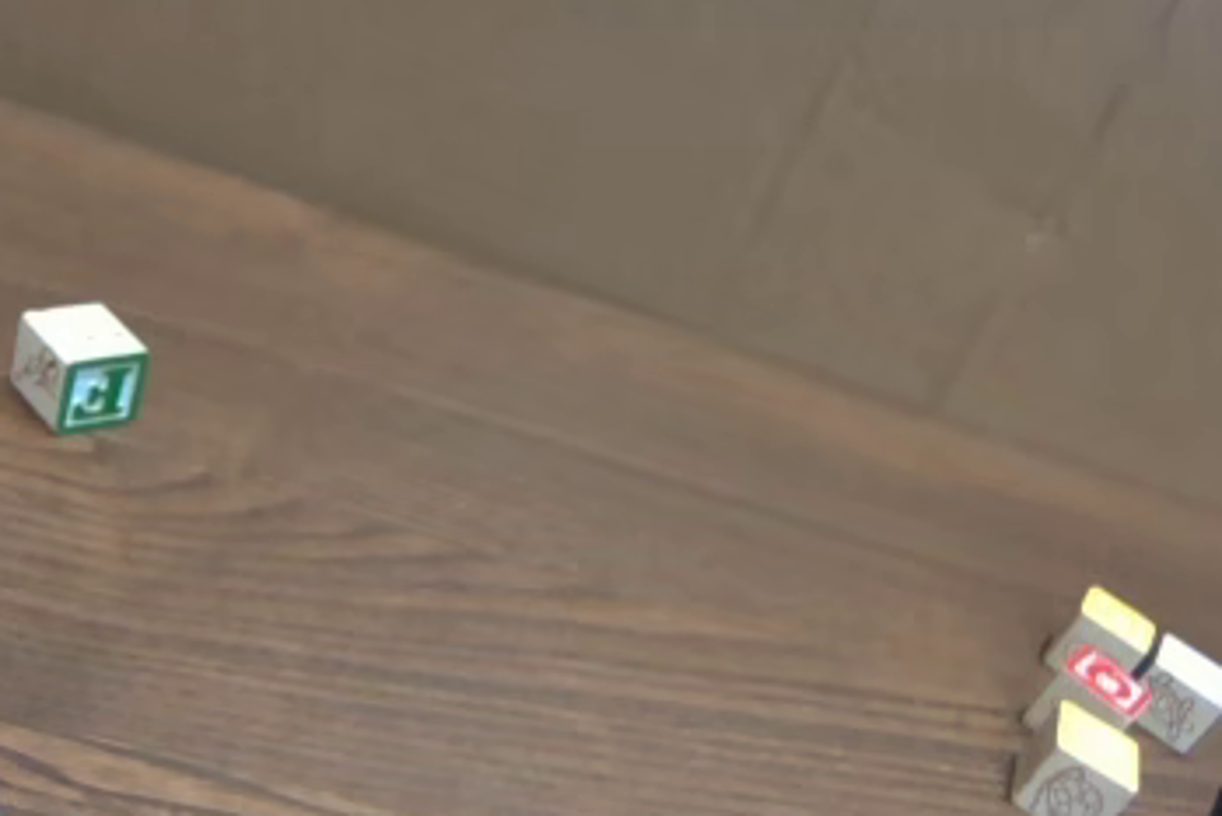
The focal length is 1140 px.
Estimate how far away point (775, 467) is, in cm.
54.2
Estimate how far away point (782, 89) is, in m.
0.580
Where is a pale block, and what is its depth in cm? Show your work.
Location: (1188, 681)
Endpoints: (1156, 734), (1205, 657)
Size in the image = √((1205 − 1156)² + (734 − 657)²) = 91 px
Actual size ≈ 3.7 cm
Distance from the camera = focal length × actual size ÷ size in the image = 1140 × 3.7 ÷ 91 = 46.4 cm
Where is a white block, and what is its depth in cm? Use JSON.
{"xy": [1080, 754], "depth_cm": 38.2}
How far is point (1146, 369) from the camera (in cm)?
66.4
